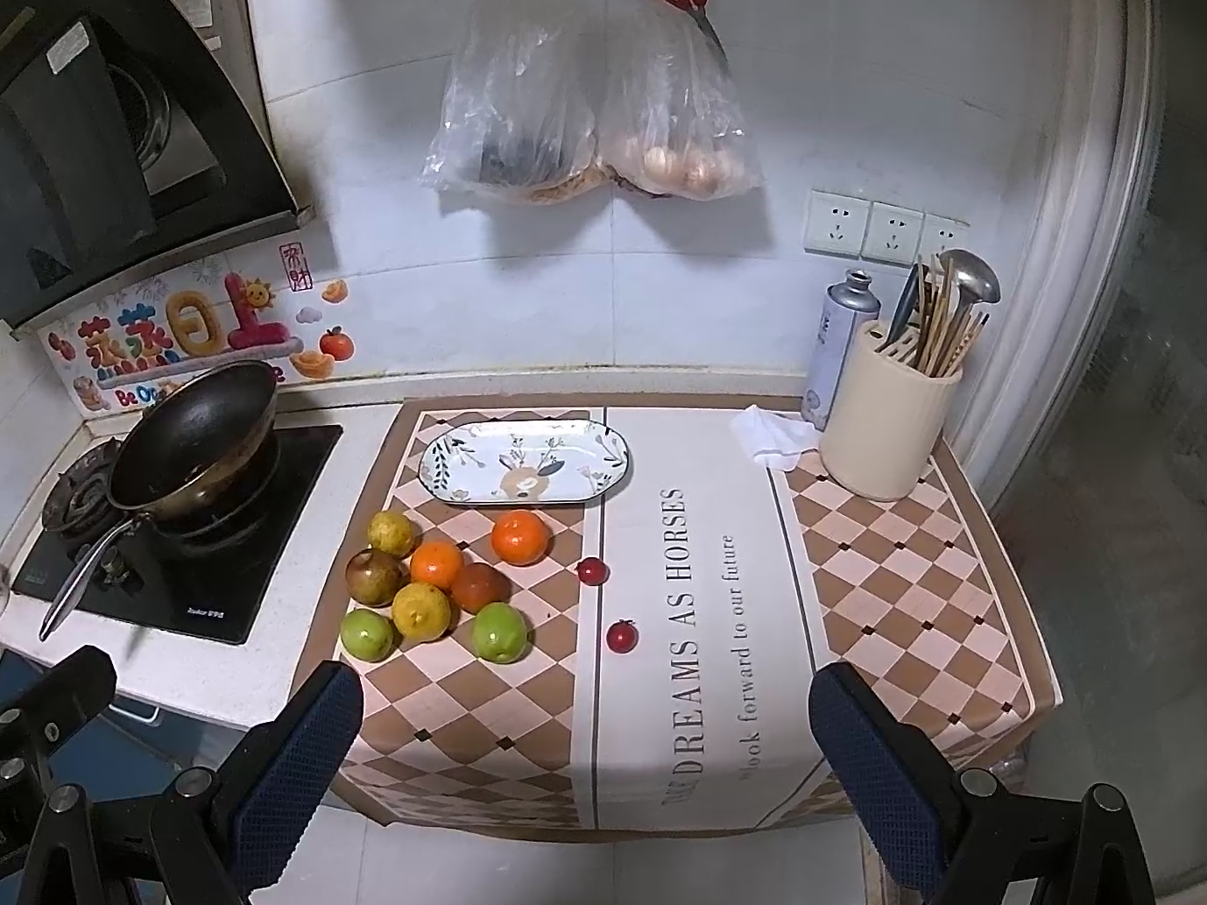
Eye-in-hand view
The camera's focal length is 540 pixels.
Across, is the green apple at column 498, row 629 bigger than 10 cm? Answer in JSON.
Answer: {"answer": false}
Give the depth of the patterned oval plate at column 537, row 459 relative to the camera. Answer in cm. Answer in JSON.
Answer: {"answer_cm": 73.3}
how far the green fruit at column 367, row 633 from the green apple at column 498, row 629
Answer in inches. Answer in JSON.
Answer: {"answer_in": 5.6}
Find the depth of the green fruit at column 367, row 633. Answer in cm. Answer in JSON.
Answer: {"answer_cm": 52.4}
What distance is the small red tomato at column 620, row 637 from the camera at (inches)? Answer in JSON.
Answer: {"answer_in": 21.3}
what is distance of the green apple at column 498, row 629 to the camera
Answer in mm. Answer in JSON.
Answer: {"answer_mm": 522}
